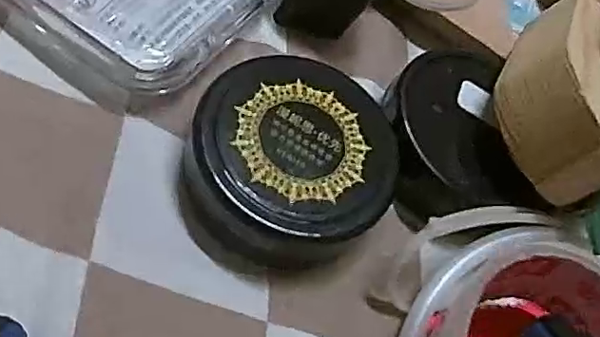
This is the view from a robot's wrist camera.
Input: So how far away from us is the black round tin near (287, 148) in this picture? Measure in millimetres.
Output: 127mm
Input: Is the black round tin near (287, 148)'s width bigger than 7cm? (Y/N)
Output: N
